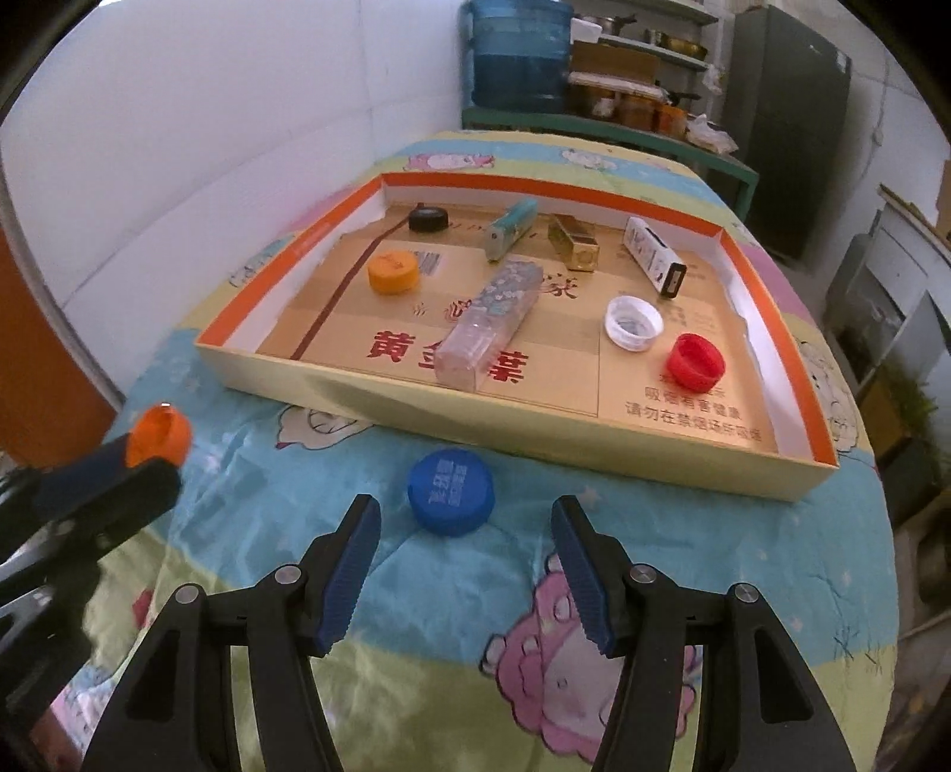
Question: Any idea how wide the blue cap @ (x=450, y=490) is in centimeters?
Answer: My estimate is 2.9 cm.

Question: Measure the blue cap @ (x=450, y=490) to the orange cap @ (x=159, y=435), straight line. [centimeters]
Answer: They're about 11.2 cm apart.

